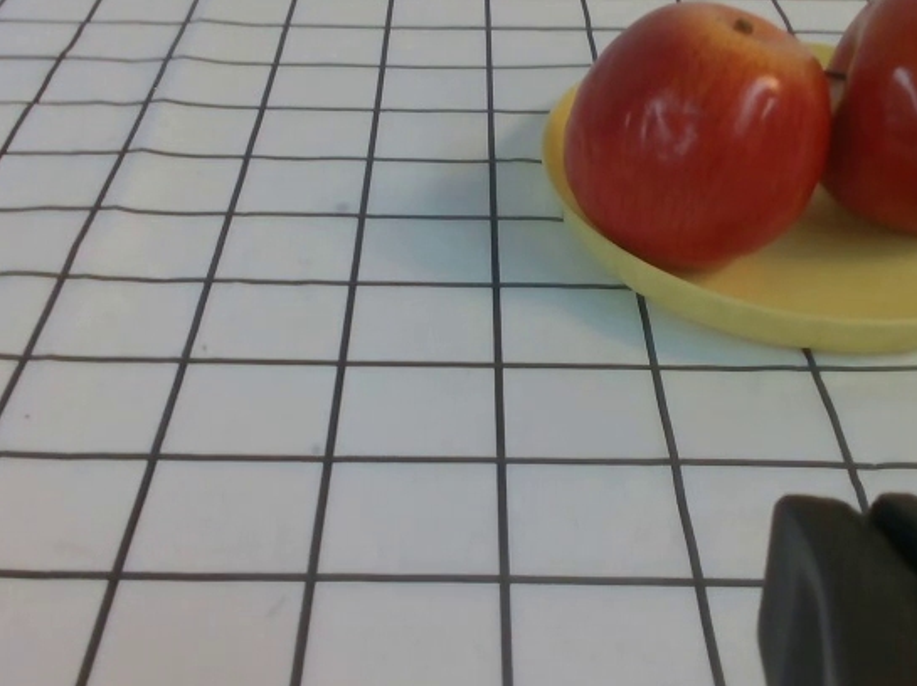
In terms of distance to the camera, between the apple at 697,131 and the yellow plate the larger belongs to the yellow plate.
The straight-line distance between the yellow plate at 843,284 and the apple at 697,131 is 85 millimeters.
For the apple at 697,131, the width is 79 millimeters.
